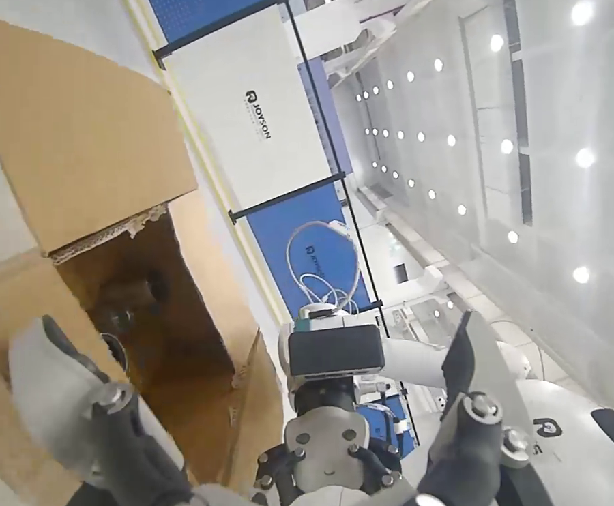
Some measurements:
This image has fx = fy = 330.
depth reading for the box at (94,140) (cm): 22.3
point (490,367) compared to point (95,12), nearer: point (490,367)
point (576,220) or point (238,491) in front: point (238,491)
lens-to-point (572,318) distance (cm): 512.3
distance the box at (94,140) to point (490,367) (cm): 26.0
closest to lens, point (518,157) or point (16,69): point (16,69)
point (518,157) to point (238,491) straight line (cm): 654.8
